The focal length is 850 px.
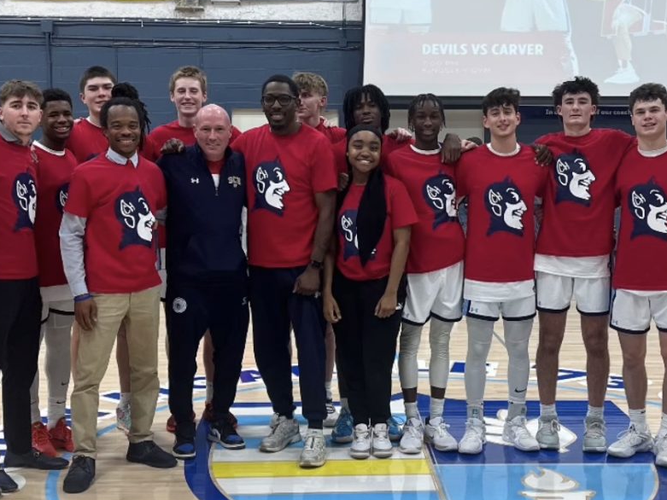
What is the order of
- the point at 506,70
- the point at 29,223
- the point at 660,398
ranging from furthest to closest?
the point at 506,70 > the point at 660,398 > the point at 29,223

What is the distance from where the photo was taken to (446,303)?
3.67 meters

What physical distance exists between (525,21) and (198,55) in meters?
4.02

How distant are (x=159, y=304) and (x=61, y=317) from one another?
0.52 m

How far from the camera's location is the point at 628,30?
1003cm

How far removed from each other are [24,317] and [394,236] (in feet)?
5.00

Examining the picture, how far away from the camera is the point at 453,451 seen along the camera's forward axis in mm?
3734

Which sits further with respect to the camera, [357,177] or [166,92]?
[166,92]

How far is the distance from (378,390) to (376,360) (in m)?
0.14

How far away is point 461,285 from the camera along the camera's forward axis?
370 cm

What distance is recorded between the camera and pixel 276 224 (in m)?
3.62

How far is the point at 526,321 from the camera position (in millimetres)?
3636

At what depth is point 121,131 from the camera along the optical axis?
11.2 feet

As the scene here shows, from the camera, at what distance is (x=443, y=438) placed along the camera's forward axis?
3.75 metres

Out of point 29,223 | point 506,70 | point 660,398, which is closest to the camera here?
point 29,223

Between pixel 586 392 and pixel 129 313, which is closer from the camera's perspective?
pixel 129 313

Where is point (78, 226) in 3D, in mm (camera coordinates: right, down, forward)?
(-995, -93, 3397)

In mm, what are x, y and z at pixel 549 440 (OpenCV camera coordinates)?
(961, 849, 3748)

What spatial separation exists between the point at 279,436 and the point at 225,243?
0.92m

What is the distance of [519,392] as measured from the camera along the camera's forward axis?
12.3 feet

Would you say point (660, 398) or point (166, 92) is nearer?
point (660, 398)

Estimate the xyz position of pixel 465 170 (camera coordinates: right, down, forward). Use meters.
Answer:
(0.58, -0.35, 3.65)

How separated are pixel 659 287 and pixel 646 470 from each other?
77cm
